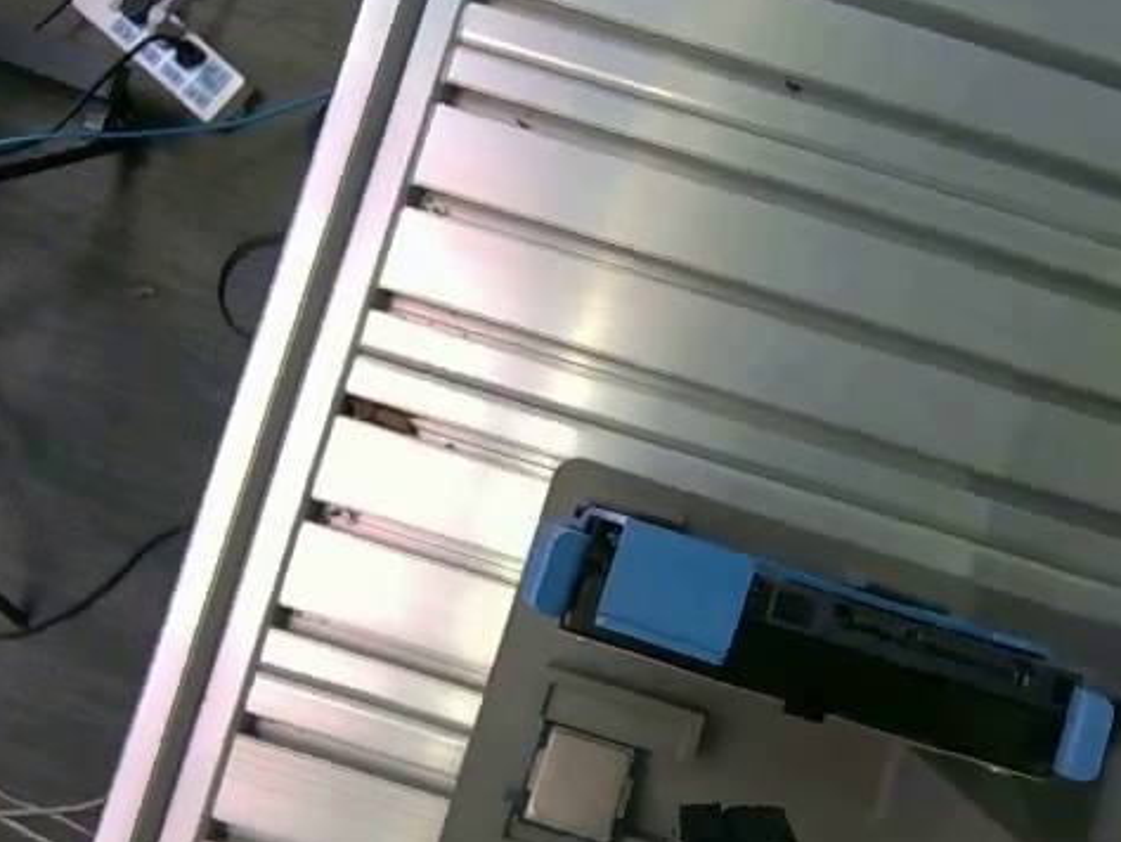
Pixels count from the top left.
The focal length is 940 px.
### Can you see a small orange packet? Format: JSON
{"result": false}

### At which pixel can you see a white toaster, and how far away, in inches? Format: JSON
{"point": null, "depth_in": null}

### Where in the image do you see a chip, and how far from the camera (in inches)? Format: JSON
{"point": [573, 784], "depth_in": 13}

